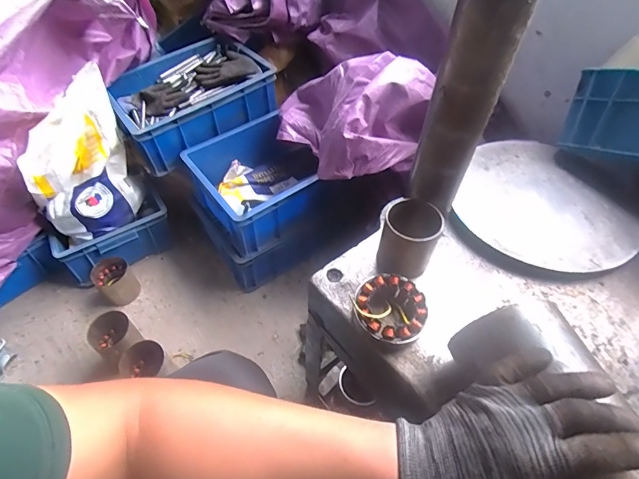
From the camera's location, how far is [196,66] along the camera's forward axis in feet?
3.503

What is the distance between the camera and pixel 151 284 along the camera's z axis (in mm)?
1026

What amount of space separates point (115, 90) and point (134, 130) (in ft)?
0.811

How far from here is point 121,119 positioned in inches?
34.98

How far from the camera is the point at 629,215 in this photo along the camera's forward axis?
594mm

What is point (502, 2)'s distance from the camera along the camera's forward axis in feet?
1.093

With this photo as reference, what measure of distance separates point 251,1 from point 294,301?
0.788 metres

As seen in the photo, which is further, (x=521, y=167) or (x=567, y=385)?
(x=521, y=167)

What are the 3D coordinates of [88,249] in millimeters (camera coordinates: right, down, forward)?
(-587, 25, 929)

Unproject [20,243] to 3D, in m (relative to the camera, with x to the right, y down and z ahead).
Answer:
(-0.700, 0.009, 0.842)

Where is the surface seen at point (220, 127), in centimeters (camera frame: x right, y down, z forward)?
(-25.7, -28.9, 97.2)

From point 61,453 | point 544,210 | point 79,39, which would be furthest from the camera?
point 79,39

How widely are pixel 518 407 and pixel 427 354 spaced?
153 millimetres

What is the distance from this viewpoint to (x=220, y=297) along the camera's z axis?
0.999 metres

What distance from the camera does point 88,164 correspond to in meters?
0.860

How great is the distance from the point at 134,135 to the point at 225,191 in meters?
0.263

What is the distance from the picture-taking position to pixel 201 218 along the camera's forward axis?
1.102 meters

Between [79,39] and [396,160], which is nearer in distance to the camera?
[396,160]

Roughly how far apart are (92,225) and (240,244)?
1.282ft

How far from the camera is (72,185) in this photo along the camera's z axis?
865 millimetres

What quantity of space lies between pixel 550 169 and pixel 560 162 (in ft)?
0.084

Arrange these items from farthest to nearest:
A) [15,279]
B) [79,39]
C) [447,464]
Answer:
[15,279] > [79,39] > [447,464]

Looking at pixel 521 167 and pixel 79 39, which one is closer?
pixel 521 167
